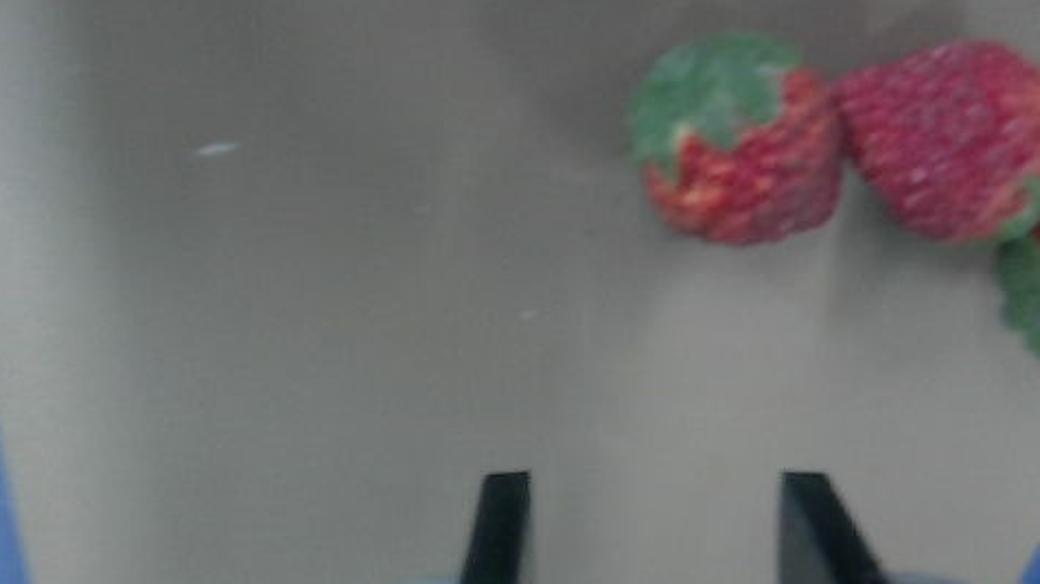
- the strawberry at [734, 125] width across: 0.03 m
